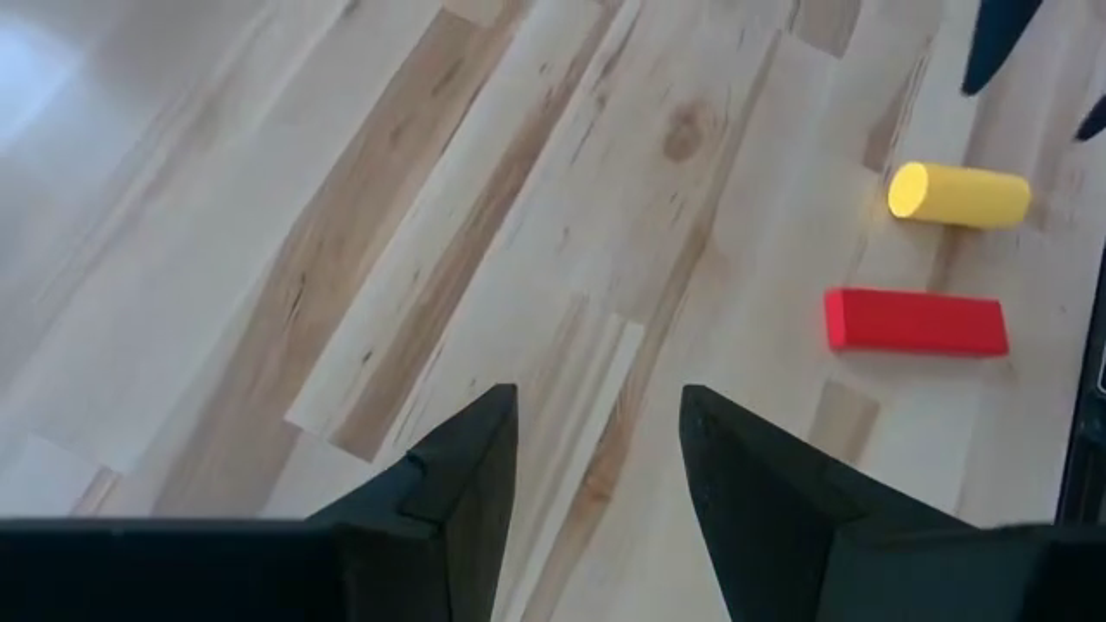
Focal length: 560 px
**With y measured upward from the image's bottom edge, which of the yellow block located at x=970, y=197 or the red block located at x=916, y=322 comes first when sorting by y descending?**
the yellow block

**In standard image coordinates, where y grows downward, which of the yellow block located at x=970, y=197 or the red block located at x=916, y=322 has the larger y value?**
the red block

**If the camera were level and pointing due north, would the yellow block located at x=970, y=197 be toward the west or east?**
east

